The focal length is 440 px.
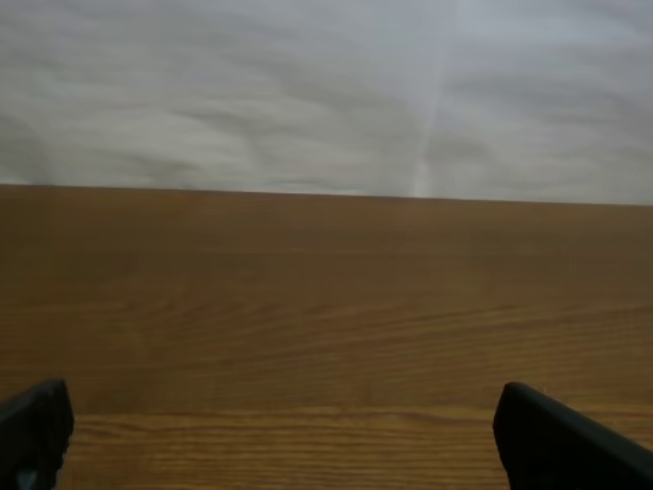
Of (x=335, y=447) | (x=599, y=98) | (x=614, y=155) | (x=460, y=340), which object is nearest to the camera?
(x=335, y=447)

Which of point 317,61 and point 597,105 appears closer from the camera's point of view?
point 317,61

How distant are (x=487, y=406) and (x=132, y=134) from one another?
0.509m

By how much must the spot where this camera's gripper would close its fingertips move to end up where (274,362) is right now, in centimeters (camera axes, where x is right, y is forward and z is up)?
(-3.1, 24.9, -5.7)

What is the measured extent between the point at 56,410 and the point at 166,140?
0.537 m

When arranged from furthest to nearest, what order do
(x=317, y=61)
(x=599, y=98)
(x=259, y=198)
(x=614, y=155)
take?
(x=614, y=155)
(x=599, y=98)
(x=259, y=198)
(x=317, y=61)

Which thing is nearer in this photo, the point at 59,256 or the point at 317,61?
the point at 59,256

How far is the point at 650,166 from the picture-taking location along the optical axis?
0.722 m

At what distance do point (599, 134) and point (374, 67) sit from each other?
353 millimetres

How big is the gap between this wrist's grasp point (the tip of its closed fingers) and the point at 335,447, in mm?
216

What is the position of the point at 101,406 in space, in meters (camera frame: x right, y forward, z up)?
(-0.154, 0.285, -0.110)

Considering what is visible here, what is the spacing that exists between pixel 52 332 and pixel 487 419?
34.3cm

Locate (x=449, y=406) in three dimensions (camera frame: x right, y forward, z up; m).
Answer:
(0.089, 0.334, -0.119)

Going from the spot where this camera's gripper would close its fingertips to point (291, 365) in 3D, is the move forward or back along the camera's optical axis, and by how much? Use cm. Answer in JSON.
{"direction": "forward", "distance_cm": 25.0}

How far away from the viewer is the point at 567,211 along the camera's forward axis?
2.296 feet

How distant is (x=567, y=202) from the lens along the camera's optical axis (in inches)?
28.85

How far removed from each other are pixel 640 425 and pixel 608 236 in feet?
1.191

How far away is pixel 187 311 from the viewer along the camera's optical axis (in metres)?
0.384

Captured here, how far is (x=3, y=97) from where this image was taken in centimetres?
50.2

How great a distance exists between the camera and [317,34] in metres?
0.544

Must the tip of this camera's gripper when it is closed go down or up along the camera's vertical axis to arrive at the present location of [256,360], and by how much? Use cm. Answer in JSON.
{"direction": "down", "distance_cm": 5.5}

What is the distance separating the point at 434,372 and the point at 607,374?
0.492 ft

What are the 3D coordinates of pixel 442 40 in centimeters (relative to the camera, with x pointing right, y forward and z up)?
(14.5, 57.5, 25.9)

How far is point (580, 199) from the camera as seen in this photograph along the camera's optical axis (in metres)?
0.734

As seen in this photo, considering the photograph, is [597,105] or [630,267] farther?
[597,105]

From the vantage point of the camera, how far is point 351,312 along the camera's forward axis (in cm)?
41.6

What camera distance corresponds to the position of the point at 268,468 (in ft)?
0.878
